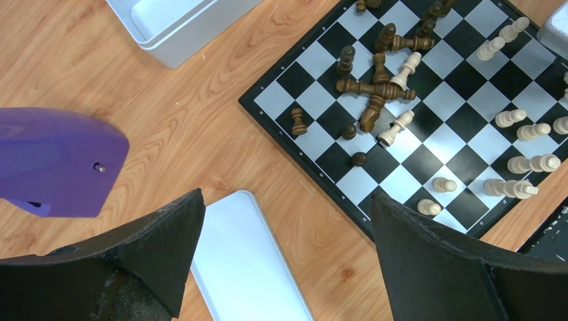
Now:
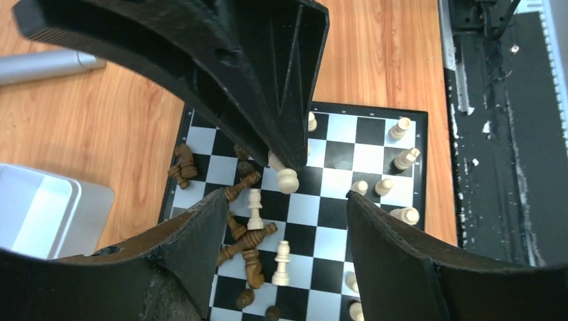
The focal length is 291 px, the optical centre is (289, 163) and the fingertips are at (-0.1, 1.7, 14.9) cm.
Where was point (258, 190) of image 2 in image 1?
[420, 57]
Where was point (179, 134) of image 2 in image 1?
out of view
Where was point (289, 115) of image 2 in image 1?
out of view
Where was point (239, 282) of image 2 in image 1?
[350, 117]
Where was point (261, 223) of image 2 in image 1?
[404, 84]
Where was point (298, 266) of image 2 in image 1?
[405, 141]
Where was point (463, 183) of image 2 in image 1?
out of view
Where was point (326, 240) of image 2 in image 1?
[442, 138]
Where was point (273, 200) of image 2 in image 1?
[424, 75]
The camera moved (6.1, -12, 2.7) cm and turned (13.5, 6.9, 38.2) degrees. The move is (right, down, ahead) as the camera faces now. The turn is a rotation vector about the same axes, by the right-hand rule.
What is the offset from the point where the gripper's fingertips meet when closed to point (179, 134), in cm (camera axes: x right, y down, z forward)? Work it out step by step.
Same point in image 1: out of view, so can't triangulate
Depth ≈ 34.0 cm
Right of the camera = (x − centre x) × depth / focal length = (179 − 289) × 34.0 / 291 = -12.9 cm
Down from the camera = (y − centre y) × depth / focal length = (134 − 163) × 34.0 / 291 = -3.4 cm
Offset = (right, down, depth) − fingertips = (-12.9, -3.4, 34.0) − (-0.1, 1.7, 14.9) = (-12.8, -5.1, 19.1) cm
Between the fingers? no
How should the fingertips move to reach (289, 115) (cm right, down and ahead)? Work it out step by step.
Same point in image 1: out of view, so can't triangulate
Depth ≈ 13.9 cm
Right of the camera = (x − centre x) × depth / focal length = (289 − 289) × 13.9 / 291 = 0.0 cm
Down from the camera = (y − centre y) × depth / focal length = (115 − 163) × 13.9 / 291 = -2.3 cm
Offset = (right, down, depth) − fingertips = (0.0, -2.3, 13.9) − (-0.1, 1.7, 14.9) = (0.1, -4.0, -1.0) cm
Between the fingers? no
